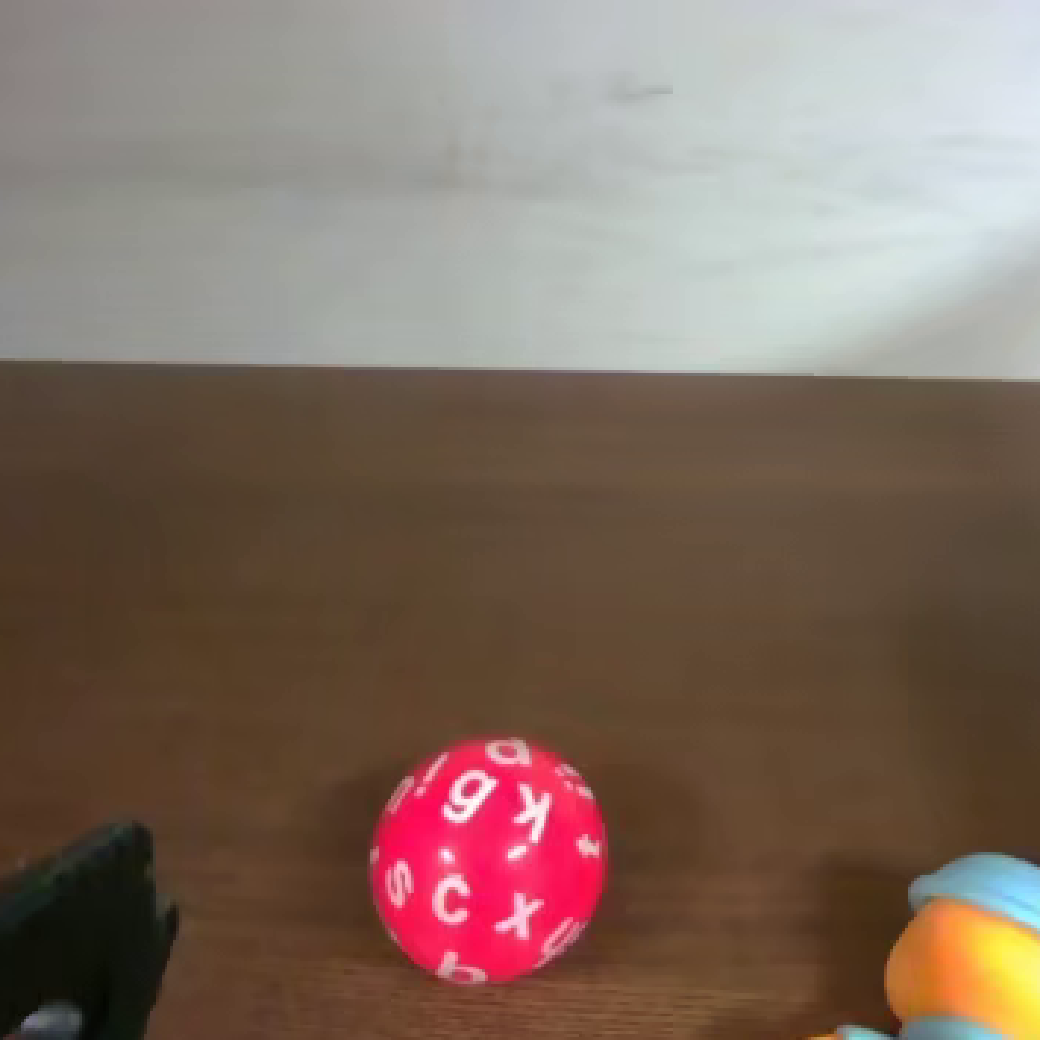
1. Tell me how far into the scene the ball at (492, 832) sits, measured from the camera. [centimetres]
Around 22.9cm
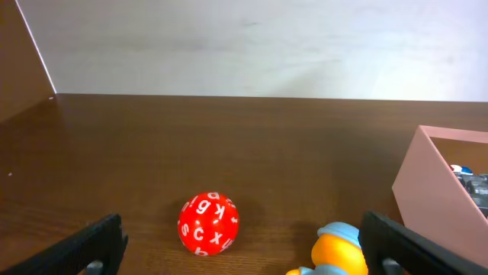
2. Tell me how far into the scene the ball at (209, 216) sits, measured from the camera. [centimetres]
Around 23.9cm
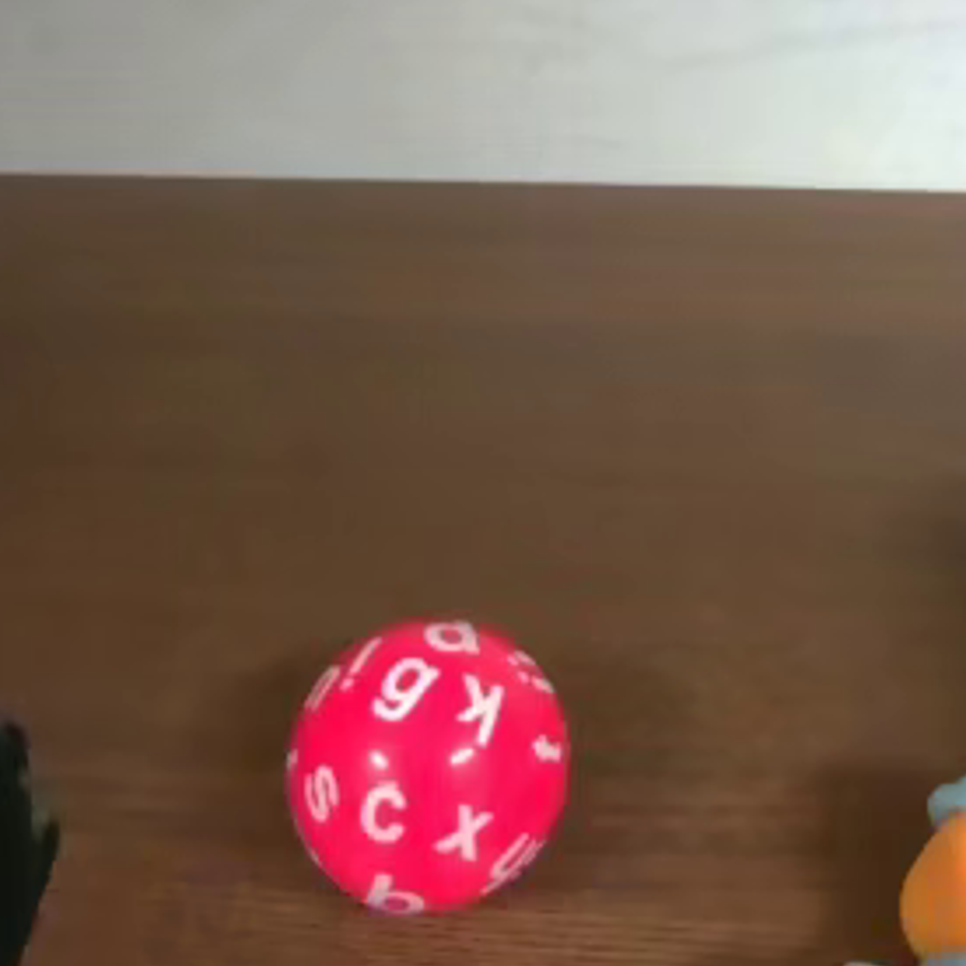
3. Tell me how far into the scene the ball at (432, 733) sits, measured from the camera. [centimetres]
Around 23.9cm
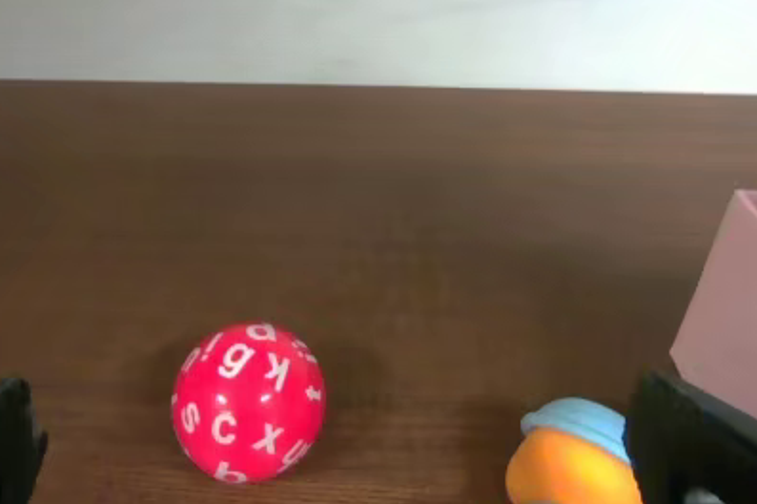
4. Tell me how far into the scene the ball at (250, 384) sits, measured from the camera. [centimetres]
Around 23.9cm
